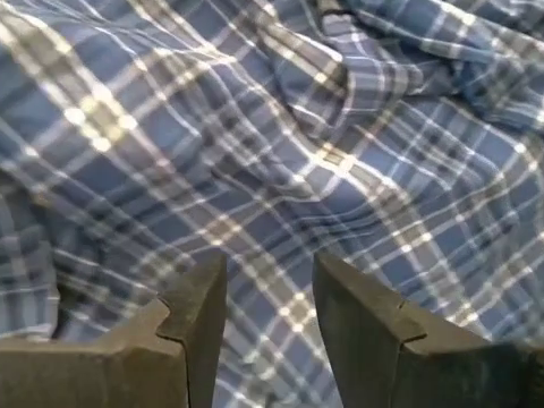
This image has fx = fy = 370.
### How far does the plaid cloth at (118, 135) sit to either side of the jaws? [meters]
left 0.076

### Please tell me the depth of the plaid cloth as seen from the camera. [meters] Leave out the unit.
0.197

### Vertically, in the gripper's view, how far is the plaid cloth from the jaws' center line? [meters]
up 0.024

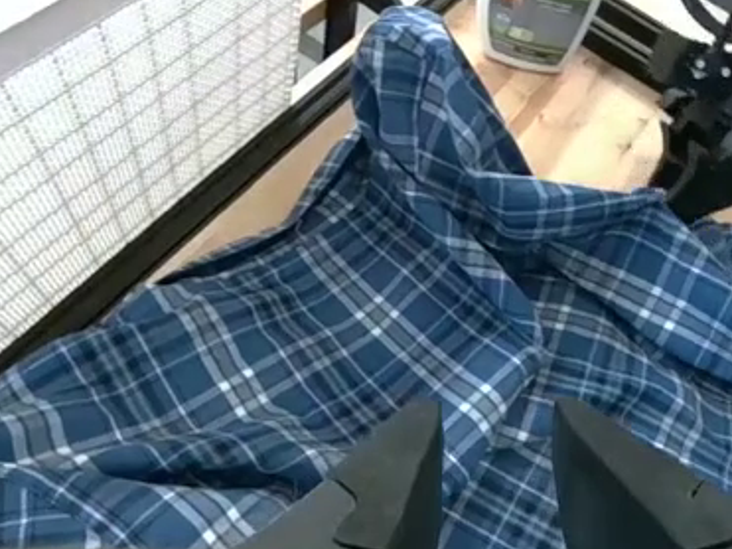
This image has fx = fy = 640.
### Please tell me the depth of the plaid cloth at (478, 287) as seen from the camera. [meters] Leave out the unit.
0.419

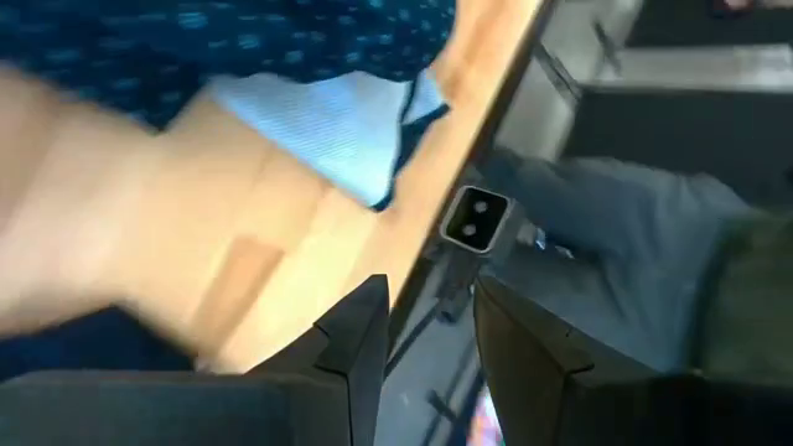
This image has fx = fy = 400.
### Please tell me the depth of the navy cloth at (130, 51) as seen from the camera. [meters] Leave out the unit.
0.156

